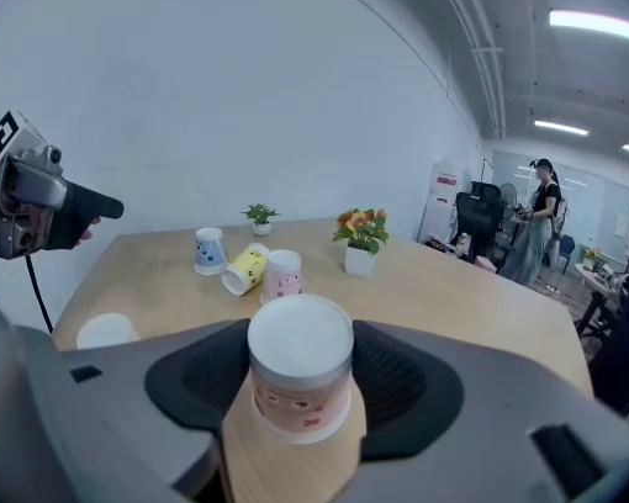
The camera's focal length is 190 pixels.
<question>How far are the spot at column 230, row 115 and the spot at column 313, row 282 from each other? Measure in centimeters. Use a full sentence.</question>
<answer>distance from the spot at column 230, row 115 to the spot at column 313, row 282 is roughly 64.8 centimeters</answer>
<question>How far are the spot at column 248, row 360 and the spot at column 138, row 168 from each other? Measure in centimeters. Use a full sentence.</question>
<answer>distance from the spot at column 248, row 360 to the spot at column 138, row 168 is roughly 70.1 centimeters</answer>
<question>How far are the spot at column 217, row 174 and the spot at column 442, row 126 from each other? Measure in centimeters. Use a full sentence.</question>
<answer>distance from the spot at column 217, row 174 to the spot at column 442, row 126 is roughly 240.5 centimeters</answer>
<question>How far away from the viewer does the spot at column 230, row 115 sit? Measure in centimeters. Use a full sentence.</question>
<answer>Seen from the camera, the spot at column 230, row 115 lies at a depth of 52.2 centimeters.</answer>
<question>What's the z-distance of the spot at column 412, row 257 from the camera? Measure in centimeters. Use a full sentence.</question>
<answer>The range from the camera to the spot at column 412, row 257 is 57.6 centimeters.</answer>
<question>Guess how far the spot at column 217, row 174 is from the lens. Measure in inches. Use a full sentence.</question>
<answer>The distance from the camera to the spot at column 217, row 174 is 23.1 inches.</answer>
